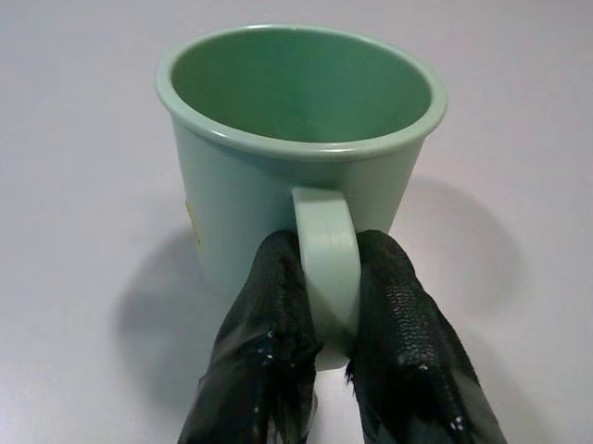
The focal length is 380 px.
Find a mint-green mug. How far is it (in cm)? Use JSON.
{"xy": [303, 122], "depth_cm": 16.0}
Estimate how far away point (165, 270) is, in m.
0.176
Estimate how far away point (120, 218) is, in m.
0.192
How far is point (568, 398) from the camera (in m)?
0.153
